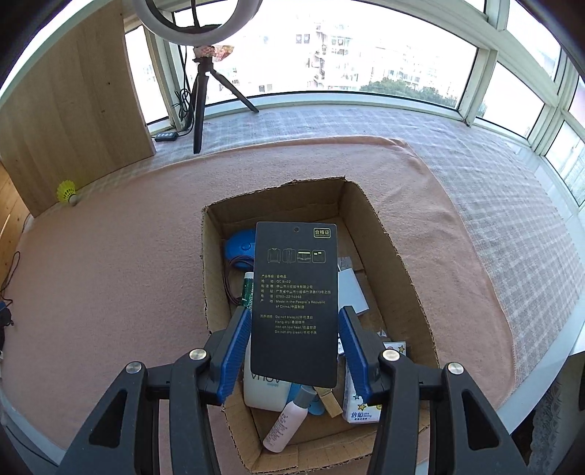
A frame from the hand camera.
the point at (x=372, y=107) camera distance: 485 millimeters
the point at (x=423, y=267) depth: 252 millimeters
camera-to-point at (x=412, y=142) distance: 402 millimeters
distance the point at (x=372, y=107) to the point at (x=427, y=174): 292 millimeters
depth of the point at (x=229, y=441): 160 millimeters
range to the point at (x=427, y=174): 336 millimeters
